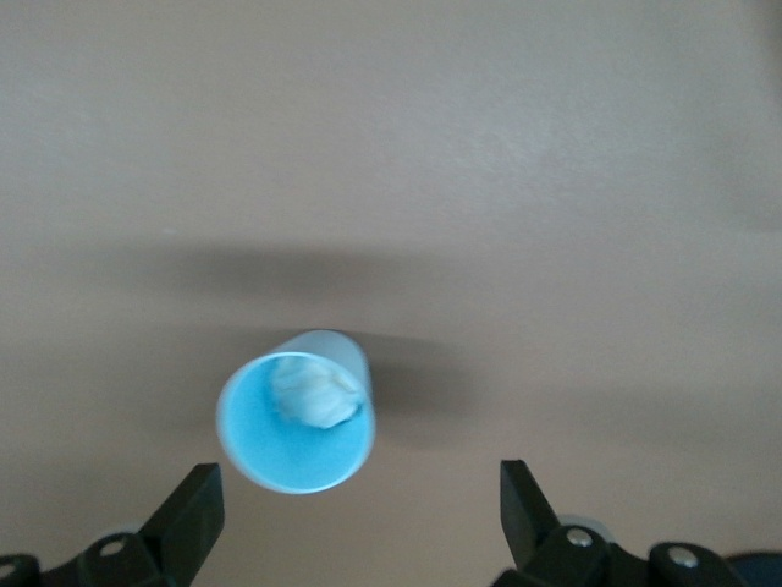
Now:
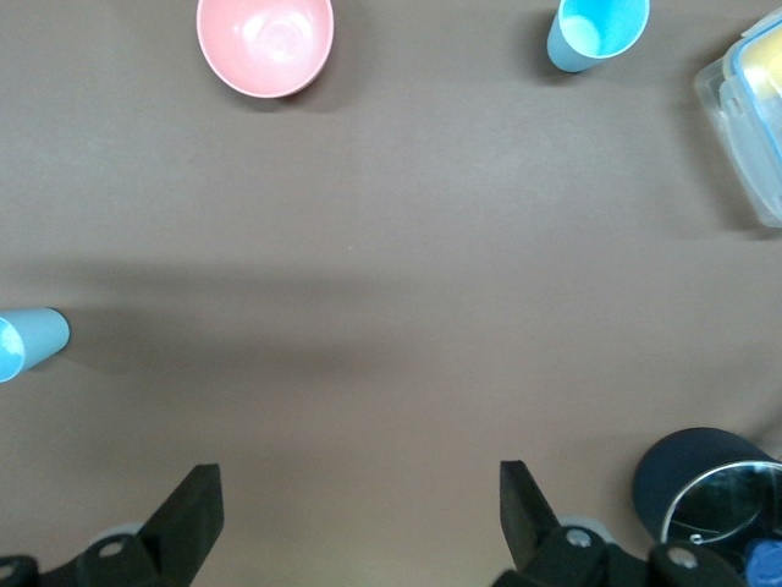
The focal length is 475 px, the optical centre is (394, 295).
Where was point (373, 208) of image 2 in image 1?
[200, 163]
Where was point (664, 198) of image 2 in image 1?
[725, 156]
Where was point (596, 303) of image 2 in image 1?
[597, 342]
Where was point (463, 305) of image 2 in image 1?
[364, 338]
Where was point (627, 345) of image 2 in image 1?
[647, 413]
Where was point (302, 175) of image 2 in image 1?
[70, 99]
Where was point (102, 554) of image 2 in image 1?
on the gripper
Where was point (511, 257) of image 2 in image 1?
[448, 257]
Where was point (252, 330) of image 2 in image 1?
[4, 373]
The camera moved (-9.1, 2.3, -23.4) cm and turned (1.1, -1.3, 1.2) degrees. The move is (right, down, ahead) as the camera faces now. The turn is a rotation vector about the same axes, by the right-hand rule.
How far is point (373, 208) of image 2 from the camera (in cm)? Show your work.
In image 1: (200, 163)
Lens distortion: small
Corrected for the turn = (200, 163) rotated by (-1.1, 1.3, -1.2) degrees = (211, 178)
Shift in x = 211 - 373 = -162 px
Pixels from centre = 211 - 394 = -183 px
Depth = (focal length * move right - pixels from centre * move ahead) / shift = (475 * (-9.1) - (-183) * (-23.4)) / (-162) = (-4322.5 - 4282.2) / (-162) = -8604.7 / (-162) = 53.1 cm
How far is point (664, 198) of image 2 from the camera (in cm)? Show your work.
In image 1: (725, 156)
Lens distortion: small
Corrected for the turn = (725, 156) rotated by (-1.1, 1.3, -1.2) degrees = (736, 157)
Shift in x = 736 - 664 = 72 px
Pixels from centre = 736 - 394 = 342 px
Depth = (focal length * move right - pixels from centre * move ahead) / shift = (475 * (-9.1) - 342 * (-23.4)) / 72 = (-4322.5 - (-8002.8)) / 72 = 3680.3 / 72 = 51.1 cm
